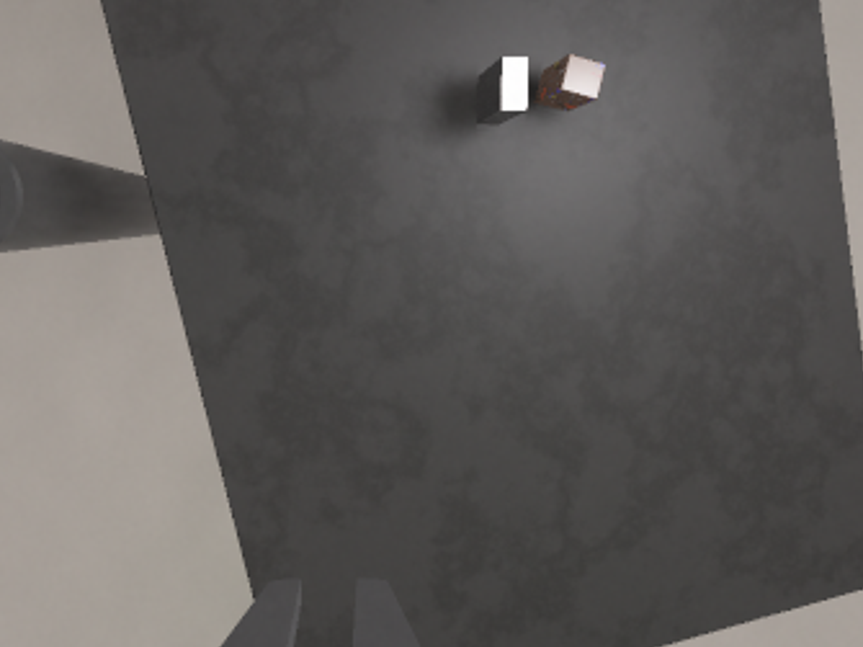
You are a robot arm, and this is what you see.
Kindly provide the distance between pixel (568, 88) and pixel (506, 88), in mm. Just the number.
51

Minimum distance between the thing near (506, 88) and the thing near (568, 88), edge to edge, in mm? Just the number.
29

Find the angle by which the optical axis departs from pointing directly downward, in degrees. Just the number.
14

